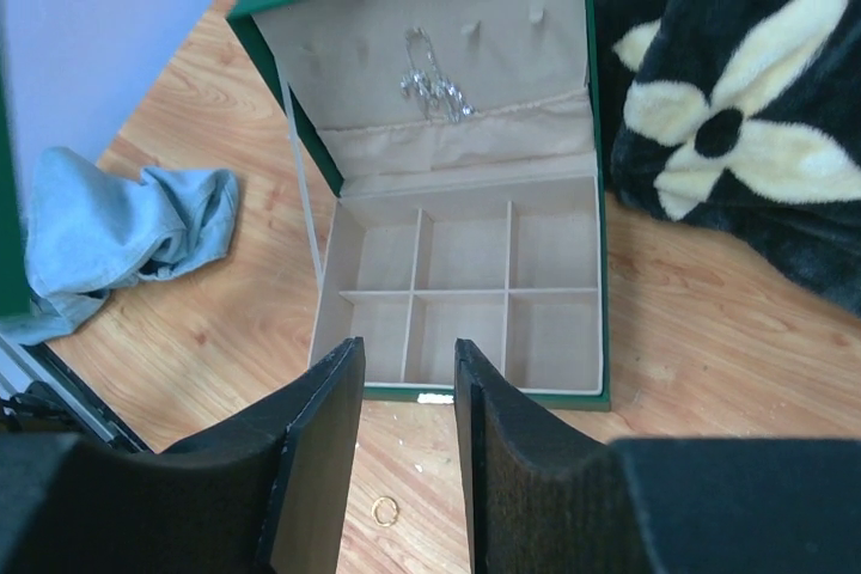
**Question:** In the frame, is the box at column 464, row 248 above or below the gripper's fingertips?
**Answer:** The box at column 464, row 248 appears above the gripper's fingertips in the frame.

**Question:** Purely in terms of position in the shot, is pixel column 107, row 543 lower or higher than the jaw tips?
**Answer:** In the shot, pixel column 107, row 543 appears lower than the jaw tips.

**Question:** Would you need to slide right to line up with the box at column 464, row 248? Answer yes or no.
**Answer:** yes

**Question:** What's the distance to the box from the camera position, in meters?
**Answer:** Estimated at 0.462 metres.

